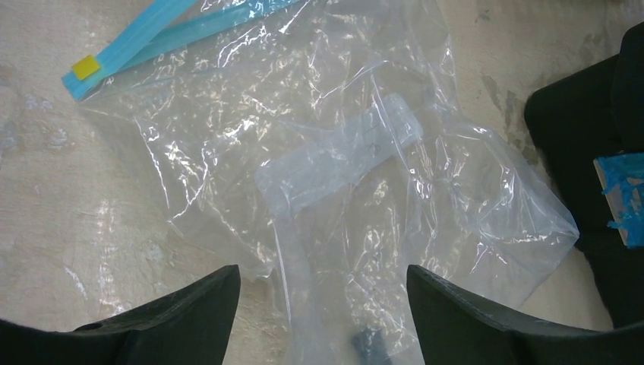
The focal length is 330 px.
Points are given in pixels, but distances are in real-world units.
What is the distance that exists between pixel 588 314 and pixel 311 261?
26.8cm

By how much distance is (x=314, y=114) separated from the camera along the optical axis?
238mm

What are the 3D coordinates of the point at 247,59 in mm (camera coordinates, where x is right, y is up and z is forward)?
(-56, 87, 226)

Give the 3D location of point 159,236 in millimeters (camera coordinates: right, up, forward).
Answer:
(-105, -31, 204)

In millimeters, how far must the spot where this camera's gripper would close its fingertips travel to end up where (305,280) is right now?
87

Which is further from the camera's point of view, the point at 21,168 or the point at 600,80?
the point at 600,80

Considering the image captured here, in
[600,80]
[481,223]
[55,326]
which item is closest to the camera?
[55,326]

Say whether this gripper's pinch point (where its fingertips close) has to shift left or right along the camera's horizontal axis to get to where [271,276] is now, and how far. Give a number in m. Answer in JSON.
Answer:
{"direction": "left", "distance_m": 0.036}

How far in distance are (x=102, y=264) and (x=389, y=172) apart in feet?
0.651

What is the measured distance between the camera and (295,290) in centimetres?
22.5

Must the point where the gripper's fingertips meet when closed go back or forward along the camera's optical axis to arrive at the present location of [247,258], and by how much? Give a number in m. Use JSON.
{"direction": "forward", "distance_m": 0.072}

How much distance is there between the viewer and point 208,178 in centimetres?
21.4

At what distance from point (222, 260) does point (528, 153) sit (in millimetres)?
271

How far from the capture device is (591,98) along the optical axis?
0.229m

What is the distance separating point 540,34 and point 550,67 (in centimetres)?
3.2

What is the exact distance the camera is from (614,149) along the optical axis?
22.3cm

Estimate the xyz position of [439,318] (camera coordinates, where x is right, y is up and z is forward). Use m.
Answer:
(0.035, -0.042, 0.104)

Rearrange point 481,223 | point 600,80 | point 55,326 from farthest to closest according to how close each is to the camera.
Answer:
point 481,223
point 600,80
point 55,326

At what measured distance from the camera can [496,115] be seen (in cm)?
28.5

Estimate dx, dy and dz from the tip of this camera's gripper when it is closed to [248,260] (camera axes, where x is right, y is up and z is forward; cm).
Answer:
(-5.0, -1.3, 7.2)

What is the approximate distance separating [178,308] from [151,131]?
6.07 inches

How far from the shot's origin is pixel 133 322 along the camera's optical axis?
0.243 ft

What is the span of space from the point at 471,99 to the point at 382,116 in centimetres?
8.6

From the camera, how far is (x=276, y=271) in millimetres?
223

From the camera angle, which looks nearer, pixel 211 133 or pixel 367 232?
pixel 211 133

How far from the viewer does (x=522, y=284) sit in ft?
0.922

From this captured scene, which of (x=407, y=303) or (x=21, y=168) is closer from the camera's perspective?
(x=21, y=168)
